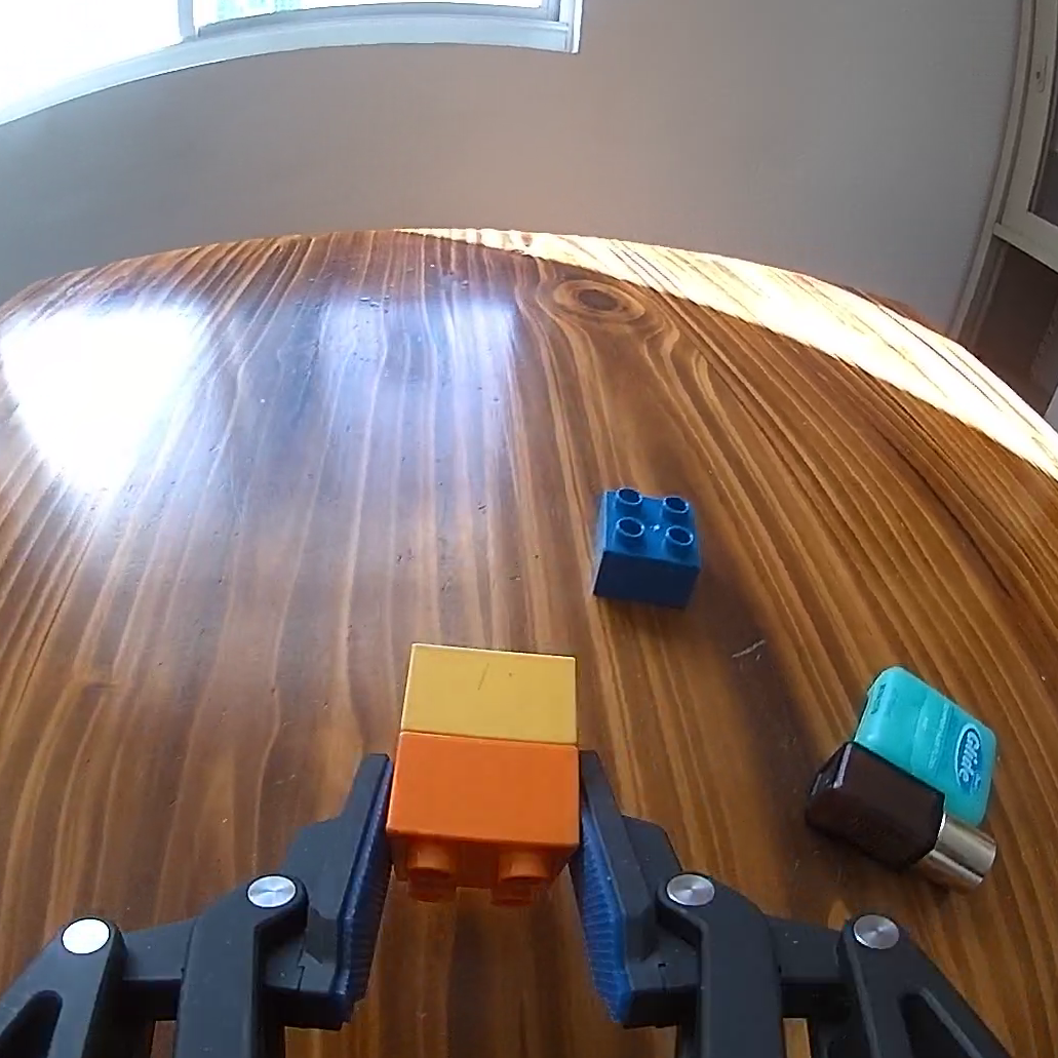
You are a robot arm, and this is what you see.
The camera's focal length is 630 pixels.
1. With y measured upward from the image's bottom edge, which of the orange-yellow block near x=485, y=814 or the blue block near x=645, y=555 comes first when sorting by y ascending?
the orange-yellow block
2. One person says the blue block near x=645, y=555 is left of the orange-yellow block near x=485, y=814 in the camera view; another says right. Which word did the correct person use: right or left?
right
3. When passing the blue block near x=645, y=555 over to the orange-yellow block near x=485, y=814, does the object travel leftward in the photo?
yes
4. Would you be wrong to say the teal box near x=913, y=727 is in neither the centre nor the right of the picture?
yes
